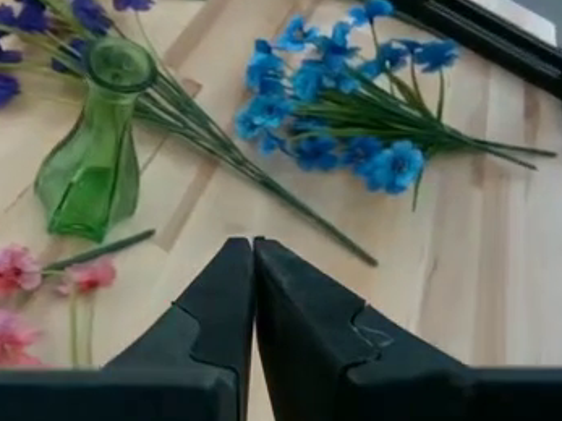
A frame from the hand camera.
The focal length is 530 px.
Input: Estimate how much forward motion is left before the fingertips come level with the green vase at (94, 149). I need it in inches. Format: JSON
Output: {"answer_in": 6.7}
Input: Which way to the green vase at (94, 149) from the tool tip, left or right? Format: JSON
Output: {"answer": "left"}
